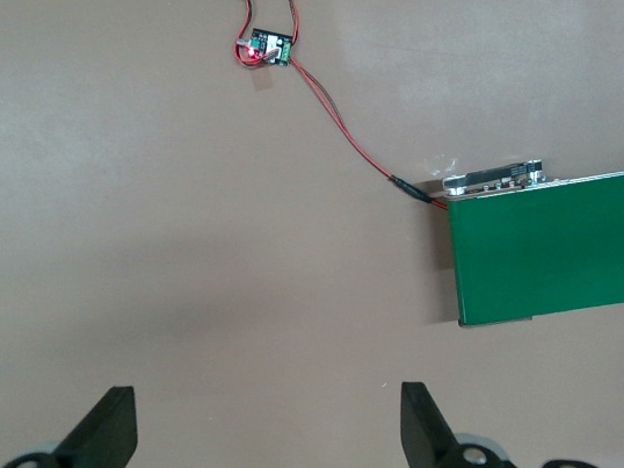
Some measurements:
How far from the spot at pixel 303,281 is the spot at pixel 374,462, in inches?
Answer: 11.3 in
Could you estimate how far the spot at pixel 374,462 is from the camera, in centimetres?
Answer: 64.9 cm
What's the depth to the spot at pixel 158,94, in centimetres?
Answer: 54.7 cm
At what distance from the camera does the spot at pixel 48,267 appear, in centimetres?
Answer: 59.3 cm
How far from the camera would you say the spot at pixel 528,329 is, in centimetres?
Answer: 60.6 cm
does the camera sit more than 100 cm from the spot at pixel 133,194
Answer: nope
